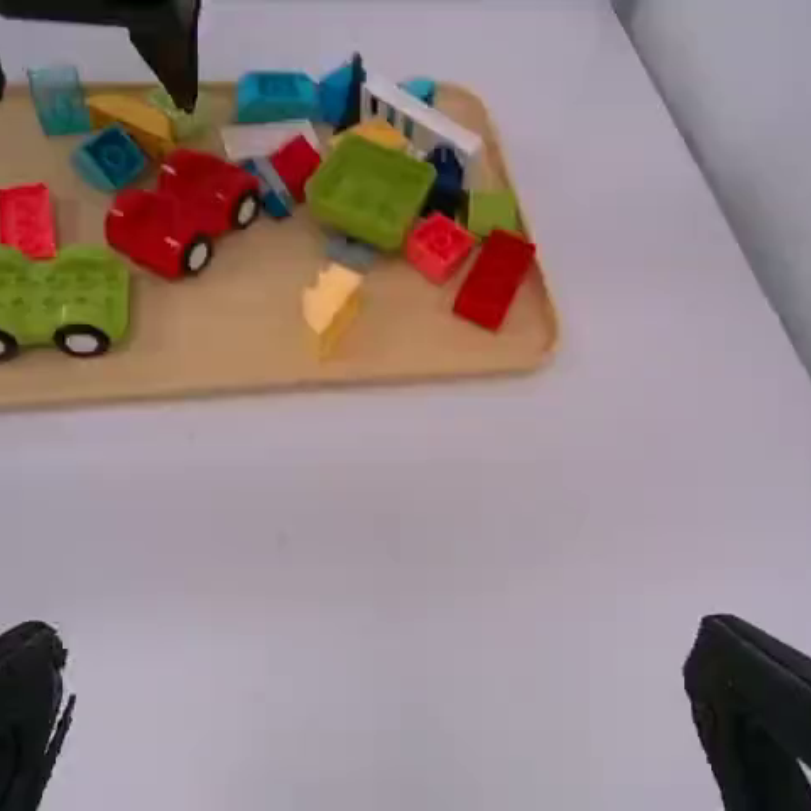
Operator: distance camera the red car at (x=164, y=228)
In cm, please.
Robot: 39.2 centimetres.
Operator: What depth would a depth sensor at the camera report for the small red block at (x=487, y=291)? In cm, please.
Robot: 40.5 centimetres.
Operator: Give me the side offset to the red car at (x=164, y=228), measured from the fingertips. In cm, please.
Robot: Left by 12.7 centimetres.
Operator: Say whether the arm needs to shift left or right to align with the small red block at (x=487, y=291).
Robot: Right.
